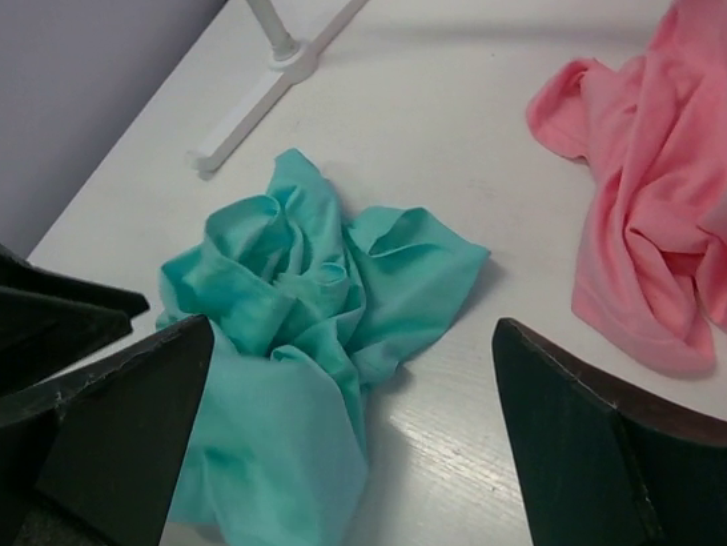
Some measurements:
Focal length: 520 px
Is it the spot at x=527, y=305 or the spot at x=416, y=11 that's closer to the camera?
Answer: the spot at x=527, y=305
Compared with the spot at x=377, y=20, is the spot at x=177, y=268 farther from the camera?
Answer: no
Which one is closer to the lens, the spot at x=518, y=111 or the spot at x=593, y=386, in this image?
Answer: the spot at x=593, y=386
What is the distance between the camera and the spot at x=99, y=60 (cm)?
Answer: around 74.0 cm
